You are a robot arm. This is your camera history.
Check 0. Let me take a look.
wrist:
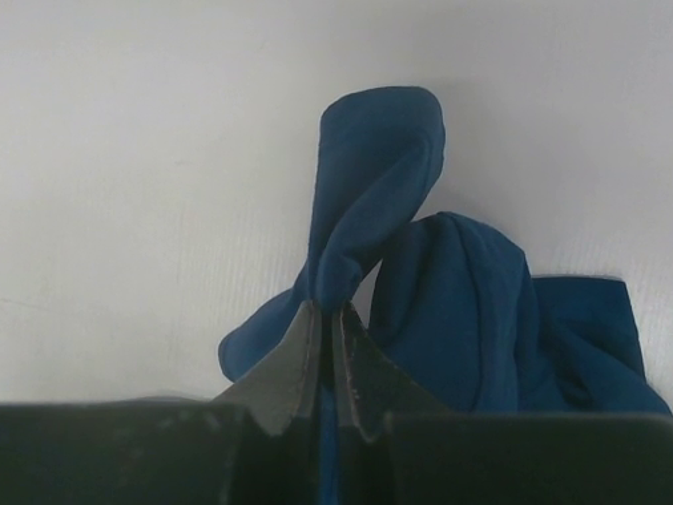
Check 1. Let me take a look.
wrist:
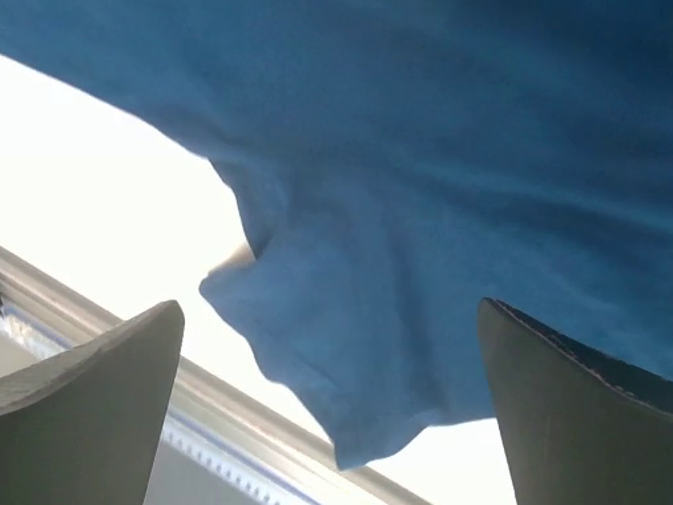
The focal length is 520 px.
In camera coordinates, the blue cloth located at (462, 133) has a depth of 7.2 in.
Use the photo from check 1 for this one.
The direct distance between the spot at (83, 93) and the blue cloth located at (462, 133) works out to 7.9 in.
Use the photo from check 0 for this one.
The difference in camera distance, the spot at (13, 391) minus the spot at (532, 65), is 5.0 in.
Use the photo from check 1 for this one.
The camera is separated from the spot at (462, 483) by 12.2 in.
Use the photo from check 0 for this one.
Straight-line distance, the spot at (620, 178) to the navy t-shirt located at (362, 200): 6.2 in.
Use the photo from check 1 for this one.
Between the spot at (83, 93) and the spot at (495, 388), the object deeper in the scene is the spot at (83, 93).
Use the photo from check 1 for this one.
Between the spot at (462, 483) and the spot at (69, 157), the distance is 12.1 in.
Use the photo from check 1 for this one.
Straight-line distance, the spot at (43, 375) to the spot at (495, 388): 4.2 in.
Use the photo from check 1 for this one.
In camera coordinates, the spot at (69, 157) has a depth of 12.1 in.
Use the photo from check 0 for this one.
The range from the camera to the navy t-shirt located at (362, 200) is 6.5 in.
